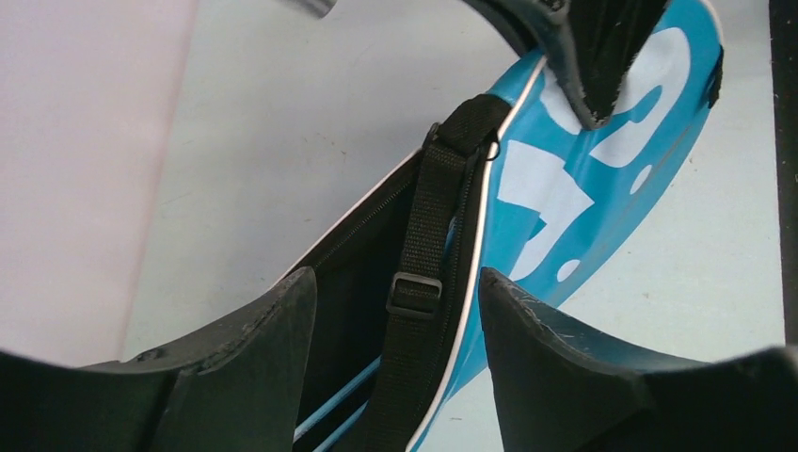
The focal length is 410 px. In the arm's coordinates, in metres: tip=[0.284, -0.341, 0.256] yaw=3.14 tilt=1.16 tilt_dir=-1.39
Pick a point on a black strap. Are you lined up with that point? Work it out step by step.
Black strap: at (414, 353)
Where the gripper would land if lowered straight down: (419, 282)
Offset right in the image ≈ -0.005 m
Offset up in the image ≈ -0.029 m
Image right, in the arm's axes = (cos(yaw), sin(yaw)) = (cos(3.14), sin(3.14)) = (-1.000, 0.002)
Image up, in the arm's axes = (-sin(yaw), cos(yaw)) = (-0.002, -1.000)
Move = offset right × image right + offset up × image up = -0.005 × (-1.000, 0.002) + (-0.029) × (-0.002, -1.000) = (0.005, 0.029) m
Target = tip + move = (0.284, -0.341) + (0.005, 0.029) = (0.289, -0.312) m
Distance to move = √(0.005² + 0.029²) = 0.029 m
Lined up (within 0.02 m)? 0.029 ≥ 0.02, so no
